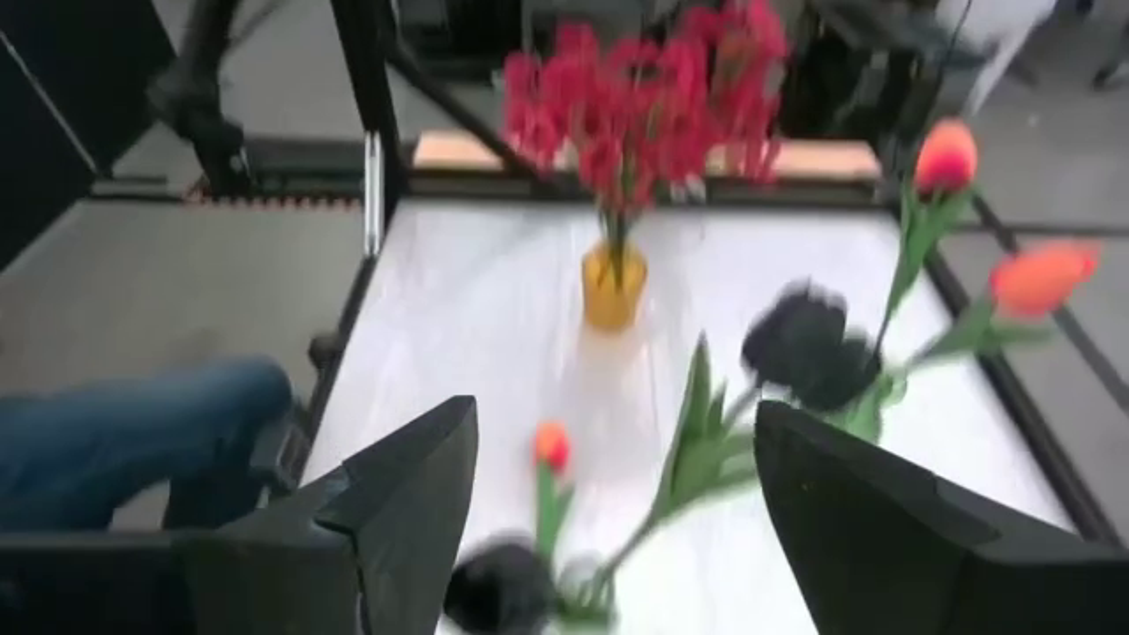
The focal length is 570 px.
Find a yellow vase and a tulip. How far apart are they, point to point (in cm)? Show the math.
Yellow vase: pixel (609, 298), depth ≈ 62.6 cm
Tulip: pixel (1036, 279), depth ≈ 28.9 cm
Difference in the image plane ≈ 19.5 cm
Depth difference = 62.6 − 28.9 = 33.7 cm
Distance = √(difference in the image plane² + depth difference²) = √(19.5² + 33.7²) = 38.9 cm
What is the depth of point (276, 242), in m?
2.04
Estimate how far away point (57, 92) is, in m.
2.06
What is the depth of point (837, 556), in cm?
7.9
